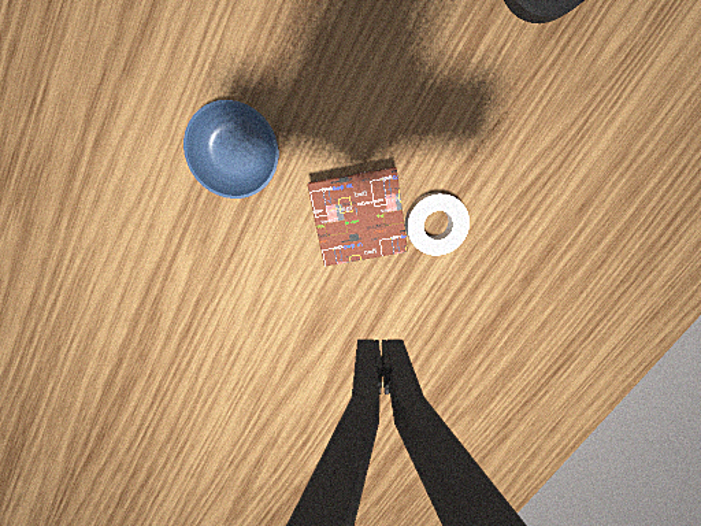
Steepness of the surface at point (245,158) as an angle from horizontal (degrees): 0
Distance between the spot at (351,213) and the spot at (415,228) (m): 0.076
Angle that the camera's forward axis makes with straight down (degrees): 17
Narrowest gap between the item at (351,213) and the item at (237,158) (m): 0.035
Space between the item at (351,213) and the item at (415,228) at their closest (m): 0.006
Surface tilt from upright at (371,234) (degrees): 90
